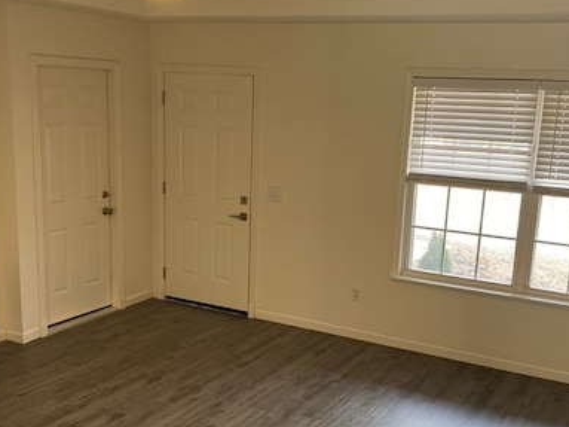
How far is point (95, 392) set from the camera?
426 centimetres

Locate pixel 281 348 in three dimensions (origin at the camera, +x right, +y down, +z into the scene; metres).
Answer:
(-0.02, 1.02, 5.11)

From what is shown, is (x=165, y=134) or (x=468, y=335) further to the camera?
(x=165, y=134)

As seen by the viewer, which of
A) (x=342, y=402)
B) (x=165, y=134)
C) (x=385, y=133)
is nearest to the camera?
(x=342, y=402)

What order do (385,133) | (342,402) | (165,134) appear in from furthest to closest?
1. (165,134)
2. (385,133)
3. (342,402)

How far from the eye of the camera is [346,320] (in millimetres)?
5387

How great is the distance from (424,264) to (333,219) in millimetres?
785

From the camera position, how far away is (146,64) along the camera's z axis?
5.90 meters

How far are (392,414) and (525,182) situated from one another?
1.81 meters

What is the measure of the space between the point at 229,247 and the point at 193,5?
6.39 ft

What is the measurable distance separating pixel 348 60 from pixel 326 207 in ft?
3.65

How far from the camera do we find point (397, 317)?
5151 mm

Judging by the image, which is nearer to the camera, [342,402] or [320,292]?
[342,402]

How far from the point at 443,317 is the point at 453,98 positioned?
1.57 m

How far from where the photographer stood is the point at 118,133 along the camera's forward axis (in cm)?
568

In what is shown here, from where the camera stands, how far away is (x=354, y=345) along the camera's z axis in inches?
205

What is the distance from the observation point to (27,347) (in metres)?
4.97

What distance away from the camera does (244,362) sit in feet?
15.8

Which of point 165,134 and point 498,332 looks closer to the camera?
point 498,332

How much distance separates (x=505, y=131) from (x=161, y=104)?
2.90 m

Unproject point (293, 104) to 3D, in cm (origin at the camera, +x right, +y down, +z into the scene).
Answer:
(7, -83, 536)

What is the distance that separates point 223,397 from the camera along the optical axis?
13.9 feet

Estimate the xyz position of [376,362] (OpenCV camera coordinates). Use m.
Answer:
(0.67, 1.09, 4.90)
